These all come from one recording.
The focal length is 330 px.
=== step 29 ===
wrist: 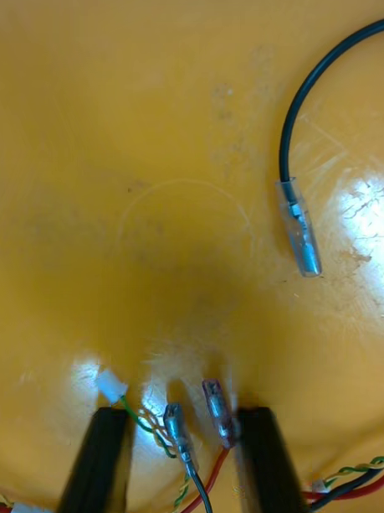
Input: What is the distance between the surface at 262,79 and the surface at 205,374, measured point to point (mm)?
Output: That's roughly 74 mm.
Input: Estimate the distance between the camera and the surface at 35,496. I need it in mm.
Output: It's 113 mm away.
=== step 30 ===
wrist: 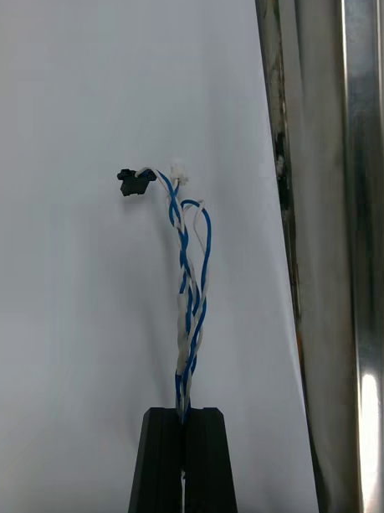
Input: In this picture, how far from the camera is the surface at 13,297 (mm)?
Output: Around 136 mm.
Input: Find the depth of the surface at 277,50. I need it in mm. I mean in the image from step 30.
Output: 116 mm.
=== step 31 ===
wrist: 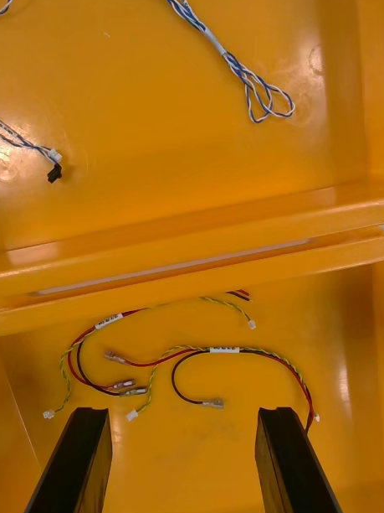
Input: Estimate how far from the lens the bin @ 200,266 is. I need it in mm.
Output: I'd estimate 182 mm.
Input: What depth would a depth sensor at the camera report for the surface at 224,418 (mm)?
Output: It's about 275 mm away.
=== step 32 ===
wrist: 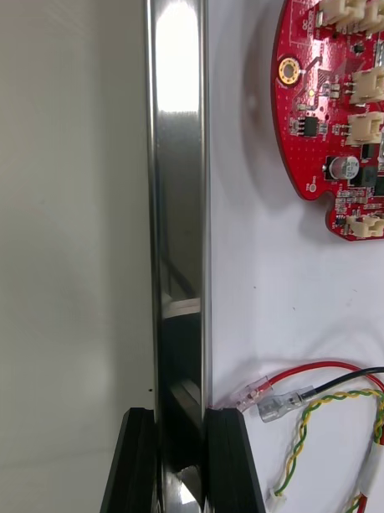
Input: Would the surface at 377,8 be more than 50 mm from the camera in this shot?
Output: Yes
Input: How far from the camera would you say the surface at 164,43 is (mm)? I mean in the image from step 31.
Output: 209 mm from the camera.
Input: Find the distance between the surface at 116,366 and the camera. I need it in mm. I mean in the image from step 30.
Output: Around 144 mm.
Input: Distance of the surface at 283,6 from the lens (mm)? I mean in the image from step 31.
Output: Roughly 208 mm.
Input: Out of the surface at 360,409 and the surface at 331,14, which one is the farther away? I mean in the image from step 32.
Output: Looks like the surface at 360,409.
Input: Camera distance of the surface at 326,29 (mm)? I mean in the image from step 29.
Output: About 61 mm from the camera.
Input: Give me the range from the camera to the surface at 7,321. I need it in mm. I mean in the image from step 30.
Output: 139 mm from the camera.
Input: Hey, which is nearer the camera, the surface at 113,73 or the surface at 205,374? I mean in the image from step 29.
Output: The surface at 113,73 is closest.
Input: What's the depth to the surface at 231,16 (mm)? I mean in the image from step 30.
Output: Around 117 mm.
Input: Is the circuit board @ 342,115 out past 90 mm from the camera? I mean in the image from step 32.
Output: Yes
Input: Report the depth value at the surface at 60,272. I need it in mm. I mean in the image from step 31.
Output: I'd estimate 176 mm.
